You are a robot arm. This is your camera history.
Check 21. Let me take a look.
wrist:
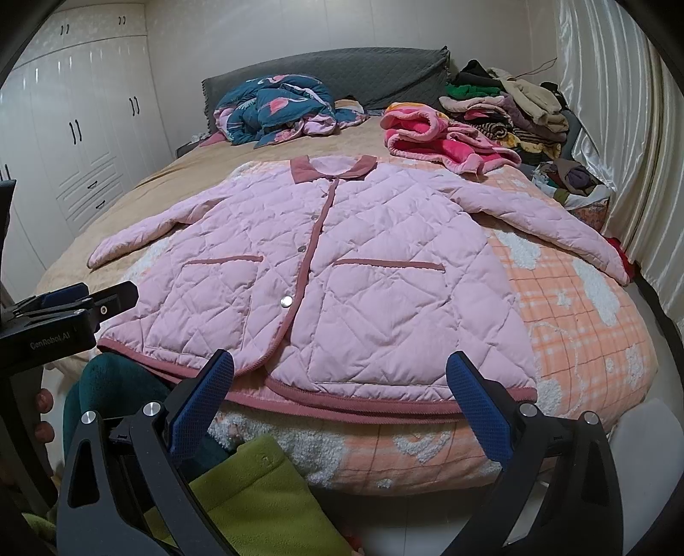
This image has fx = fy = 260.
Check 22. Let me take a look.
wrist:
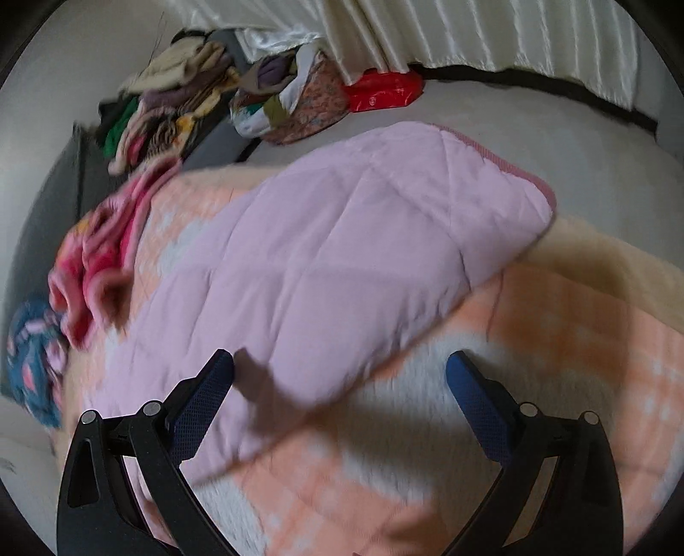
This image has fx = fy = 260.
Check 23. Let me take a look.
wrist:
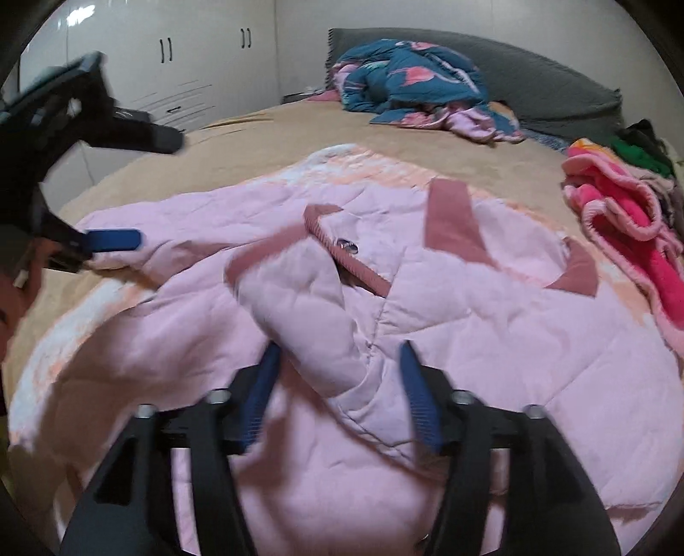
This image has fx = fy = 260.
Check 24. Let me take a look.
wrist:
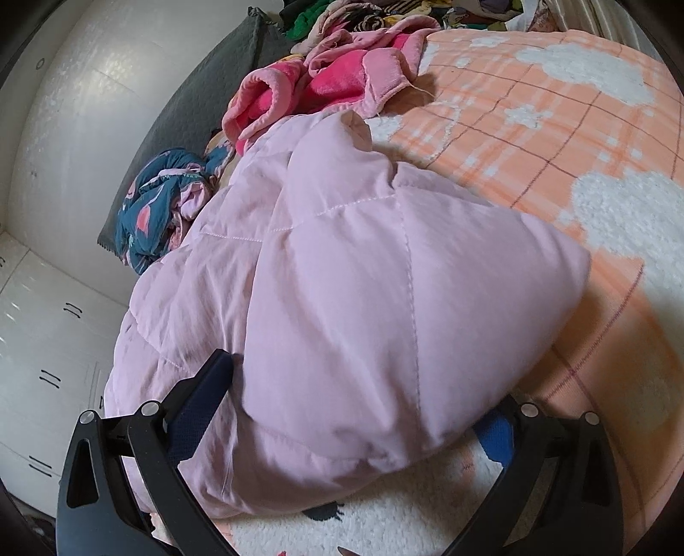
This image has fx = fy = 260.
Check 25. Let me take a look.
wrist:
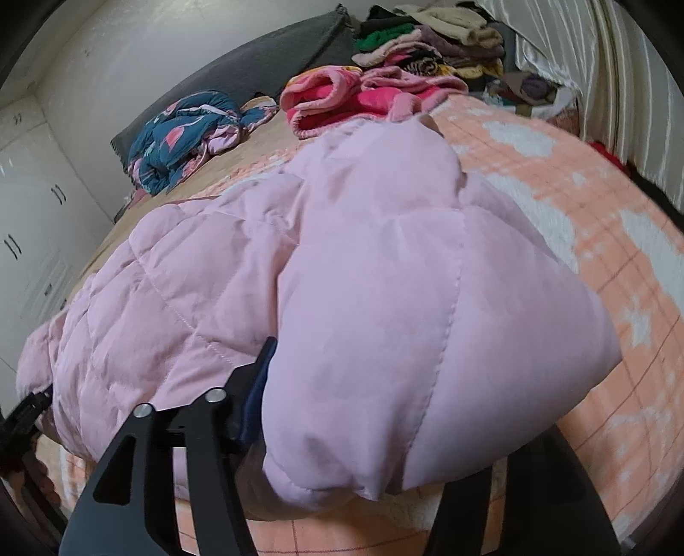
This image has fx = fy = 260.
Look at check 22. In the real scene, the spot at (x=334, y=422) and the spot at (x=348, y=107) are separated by 1308 millimeters, point to point.
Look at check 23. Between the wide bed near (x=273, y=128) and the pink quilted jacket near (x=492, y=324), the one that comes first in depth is the pink quilted jacket.
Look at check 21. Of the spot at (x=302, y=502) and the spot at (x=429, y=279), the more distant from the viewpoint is the spot at (x=429, y=279).
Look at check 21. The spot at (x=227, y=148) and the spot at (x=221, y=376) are 1704 millimeters apart.
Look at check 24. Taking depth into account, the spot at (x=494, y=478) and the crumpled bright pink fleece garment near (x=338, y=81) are 429 millimeters apart.
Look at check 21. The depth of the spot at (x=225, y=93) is 1743 millimeters.
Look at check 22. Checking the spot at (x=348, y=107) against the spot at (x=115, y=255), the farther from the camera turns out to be the spot at (x=348, y=107).
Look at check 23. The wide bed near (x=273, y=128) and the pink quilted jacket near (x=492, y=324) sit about 916 millimeters from each other.
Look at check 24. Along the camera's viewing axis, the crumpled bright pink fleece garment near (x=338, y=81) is 293 millimeters out.
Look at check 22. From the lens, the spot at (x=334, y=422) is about 96 millimeters away.
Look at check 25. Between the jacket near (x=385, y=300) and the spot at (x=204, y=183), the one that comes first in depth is the jacket near (x=385, y=300).
